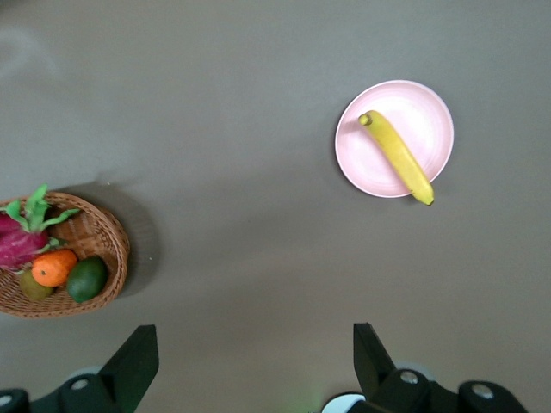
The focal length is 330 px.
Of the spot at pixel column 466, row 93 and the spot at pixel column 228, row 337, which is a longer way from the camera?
spot at pixel column 228, row 337
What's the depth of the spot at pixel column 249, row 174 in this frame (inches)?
24.4
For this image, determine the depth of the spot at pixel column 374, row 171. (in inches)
23.2
